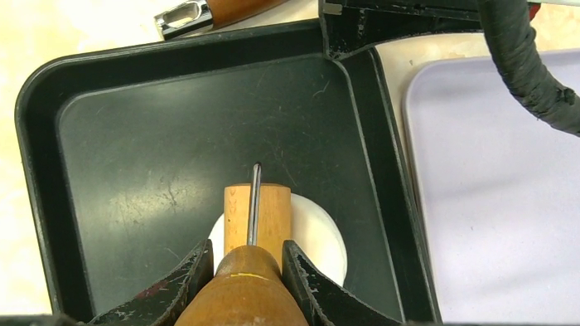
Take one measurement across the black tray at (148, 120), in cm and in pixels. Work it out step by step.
Physical size ≈ 23.7 cm
Opposite edges: (35, 222), (400, 164)
Size in the image = sqrt((400 - 35)^2 + (222 - 164)^2) = 370 px
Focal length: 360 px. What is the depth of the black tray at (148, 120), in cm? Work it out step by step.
Depth = focal length * physical size / size in the image = 360 * 23.7 / 370 = 23.1 cm
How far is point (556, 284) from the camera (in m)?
0.28
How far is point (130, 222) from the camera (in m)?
0.24
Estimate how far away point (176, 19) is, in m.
0.23
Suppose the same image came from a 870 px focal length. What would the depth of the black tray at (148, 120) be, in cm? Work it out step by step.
Depth = focal length * physical size / size in the image = 870 * 23.7 / 370 = 55.7 cm
